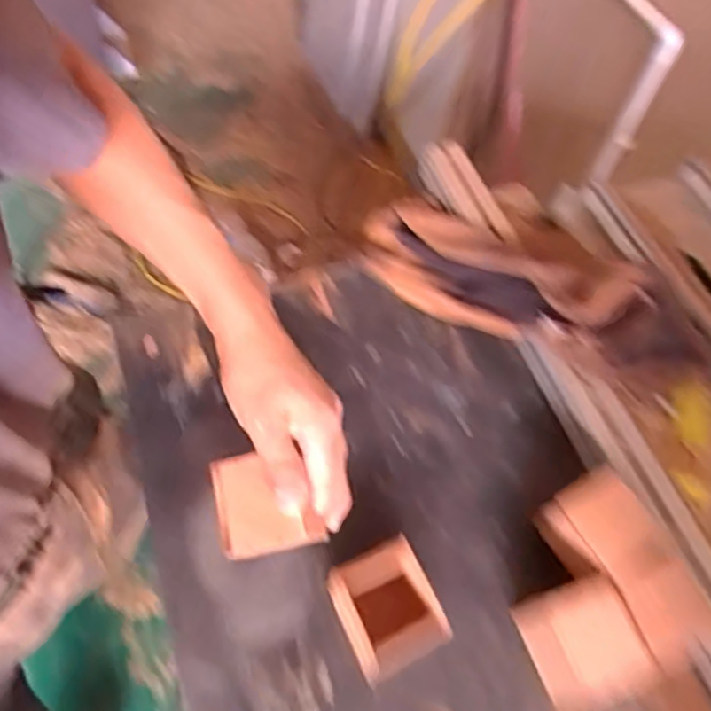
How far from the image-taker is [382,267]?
2.214 ft

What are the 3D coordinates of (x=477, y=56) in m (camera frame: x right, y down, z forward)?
(0.262, -0.645, 1.345)

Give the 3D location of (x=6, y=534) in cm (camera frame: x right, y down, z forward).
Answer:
(-19.9, 10.1, 36.5)

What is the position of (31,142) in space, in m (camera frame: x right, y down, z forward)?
(-0.160, -0.105, 0.305)

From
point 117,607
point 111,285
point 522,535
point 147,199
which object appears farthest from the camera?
point 111,285

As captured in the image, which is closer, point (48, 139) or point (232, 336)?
point (48, 139)

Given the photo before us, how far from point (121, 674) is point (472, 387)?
954 millimetres

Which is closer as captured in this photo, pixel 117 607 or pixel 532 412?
pixel 532 412

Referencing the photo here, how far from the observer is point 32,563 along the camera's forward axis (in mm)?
443

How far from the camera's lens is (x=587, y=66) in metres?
1.07

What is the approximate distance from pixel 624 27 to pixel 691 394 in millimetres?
627

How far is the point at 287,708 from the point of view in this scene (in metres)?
0.47

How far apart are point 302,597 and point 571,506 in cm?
22.5

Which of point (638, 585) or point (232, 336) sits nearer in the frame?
point (232, 336)

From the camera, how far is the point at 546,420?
61.0cm

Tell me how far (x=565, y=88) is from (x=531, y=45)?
111mm

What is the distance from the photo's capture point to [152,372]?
1.978ft

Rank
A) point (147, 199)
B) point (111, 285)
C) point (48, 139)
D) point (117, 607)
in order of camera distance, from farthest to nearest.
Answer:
point (111, 285)
point (117, 607)
point (147, 199)
point (48, 139)

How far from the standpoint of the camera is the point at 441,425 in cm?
60.5

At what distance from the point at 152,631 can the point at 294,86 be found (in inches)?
62.68

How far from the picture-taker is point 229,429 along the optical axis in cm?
57.1

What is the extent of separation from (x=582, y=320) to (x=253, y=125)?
158.3 centimetres

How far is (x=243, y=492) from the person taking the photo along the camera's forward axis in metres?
0.44
